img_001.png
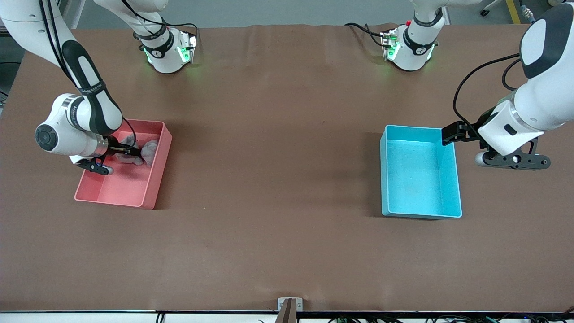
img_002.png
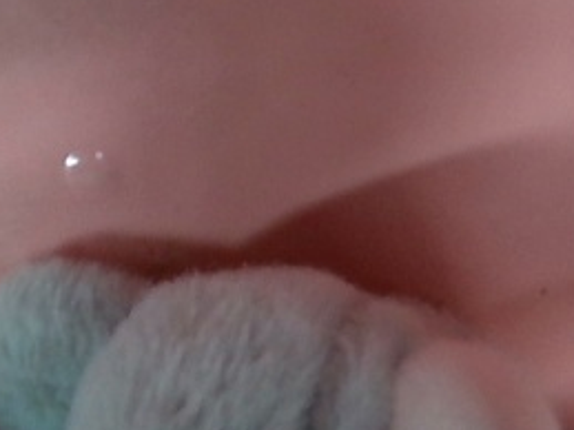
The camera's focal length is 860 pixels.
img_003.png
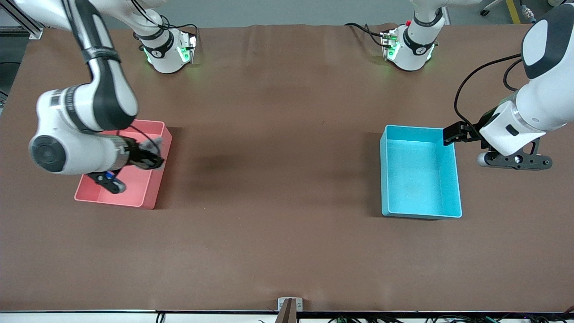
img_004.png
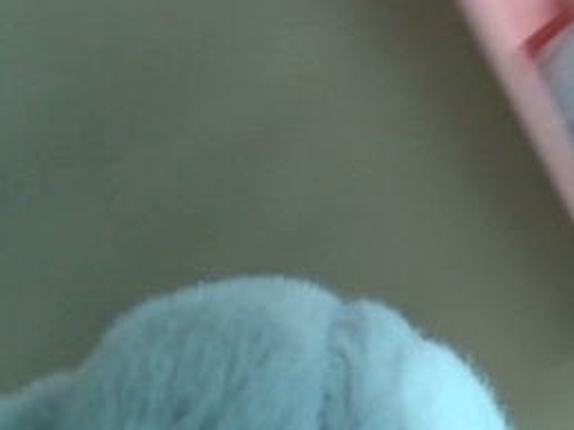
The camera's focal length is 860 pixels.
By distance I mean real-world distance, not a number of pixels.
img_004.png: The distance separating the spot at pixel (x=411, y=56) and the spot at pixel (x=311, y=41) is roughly 4.1 cm.
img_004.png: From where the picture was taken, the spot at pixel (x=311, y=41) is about 34.2 cm away.
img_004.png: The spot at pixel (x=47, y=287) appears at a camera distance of 38.4 cm.
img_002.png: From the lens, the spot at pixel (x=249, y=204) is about 14.7 cm away.
